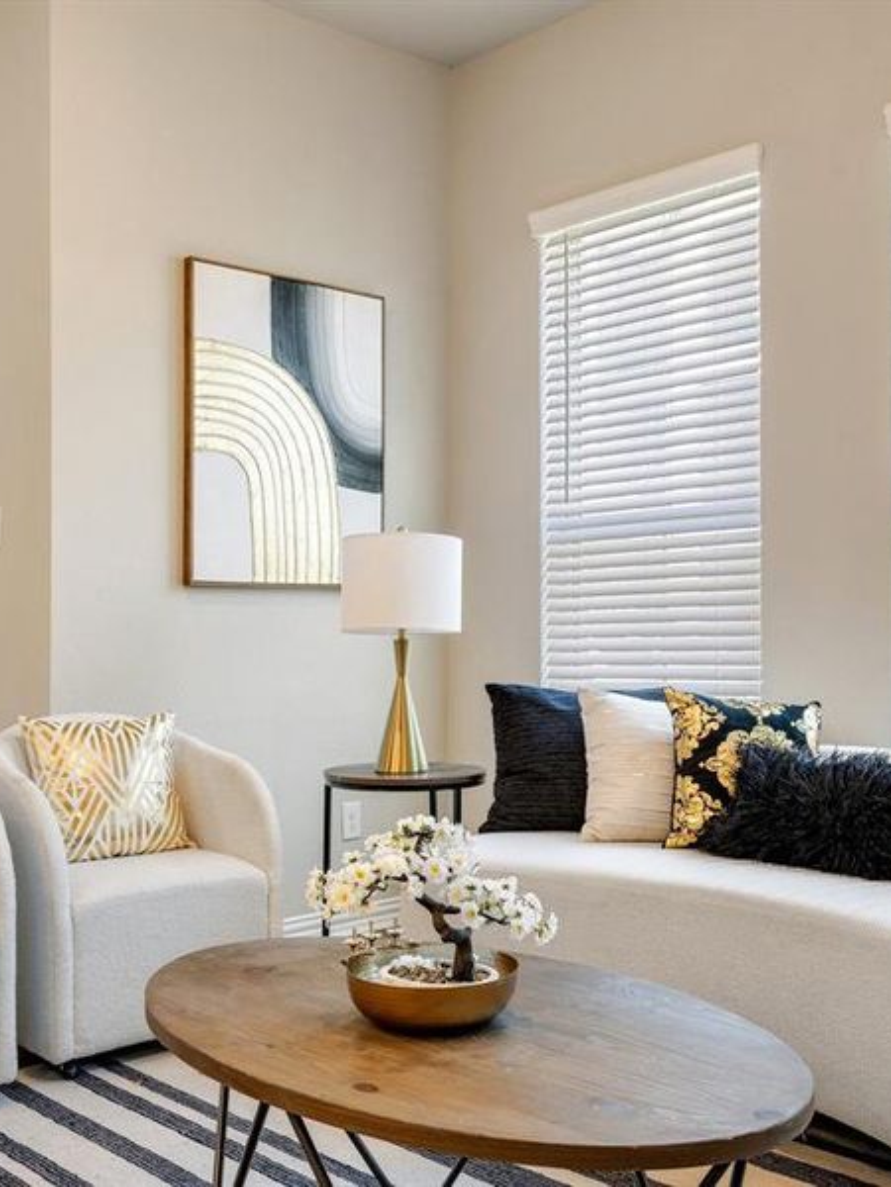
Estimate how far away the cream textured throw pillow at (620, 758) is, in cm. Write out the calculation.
Edge pixels: (626, 694), (628, 843)
Actual span ~ 37.9 cm
Span in the image = sqrt((628 - 626)**2 + (843 - 694)**2) = 149 px
Focal length ~ 1330 px
Depth = focal length * actual span / span in the image = 1330 * 37.9 / 149 = 338.3 cm
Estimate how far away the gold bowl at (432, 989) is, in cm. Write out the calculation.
Edge pixels: (345, 981), (518, 981)
Actual span ~ 24.7 cm
Span in the image = 518 - 345 = 173 px
Depth = focal length * actual span / span in the image = 1330 * 24.7 / 173 = 189.9 cm
